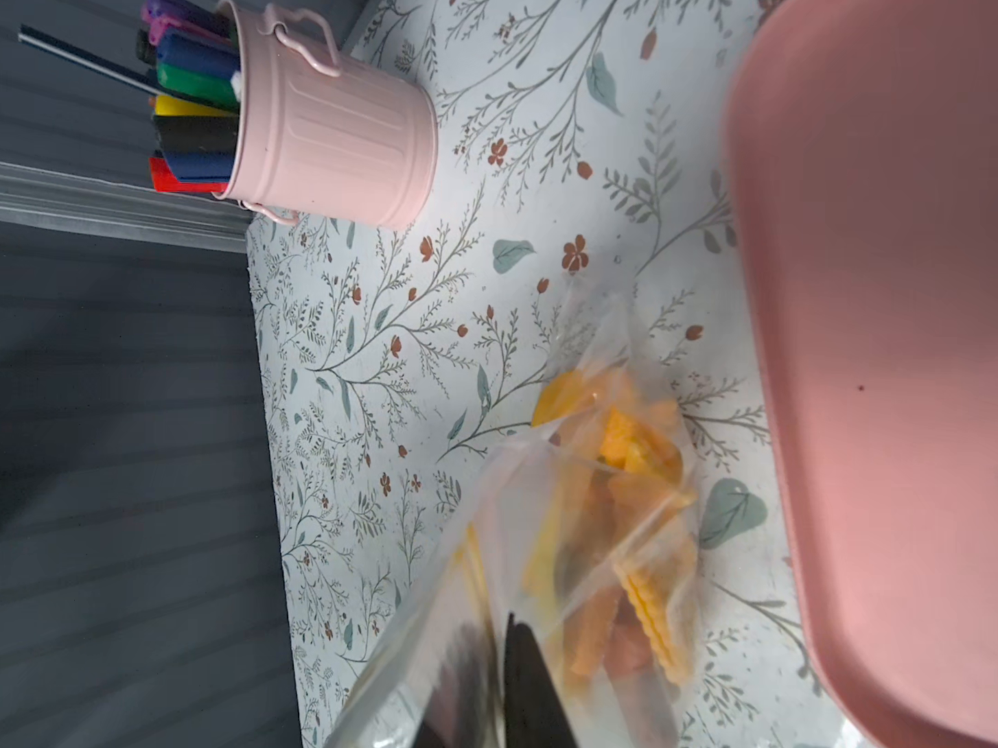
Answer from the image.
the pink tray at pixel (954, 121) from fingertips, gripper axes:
right: 0.123 metres / up: 0.092 metres / forward: 0.081 metres
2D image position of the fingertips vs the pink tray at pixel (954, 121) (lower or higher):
lower
